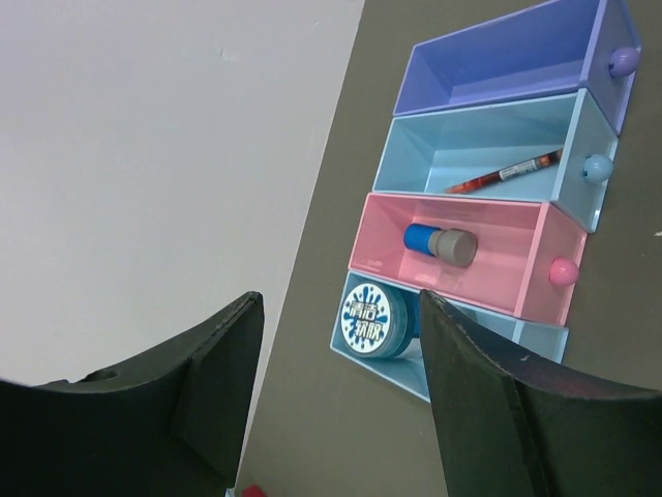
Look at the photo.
Input: Still short of the pink bin located at (522, 230) after the jaws advance 0.2 m straight ahead?
[A] No
[B] Yes
Output: A
Input: Compute the lateral displacement of the purple bin located at (557, 47) from the center of the fingertips.
[A] 0.175 m left
[B] 0.175 m right
Output: B
Input: How far the fingers are from the light blue bin located at (438, 150)?
[A] 0.207 m
[B] 0.311 m
Output: B
Input: What is the forward (approach-axis) distance from the jaw tips to the purple bin located at (557, 47)?
[A] 0.555 m
[B] 0.254 m
[C] 1.214 m
[D] 0.116 m
Output: B
Input: Q: lateral offset of the pink bin located at (522, 230) from the end effector's fingertips.
[A] 0.150 m left
[B] 0.150 m right
Output: B
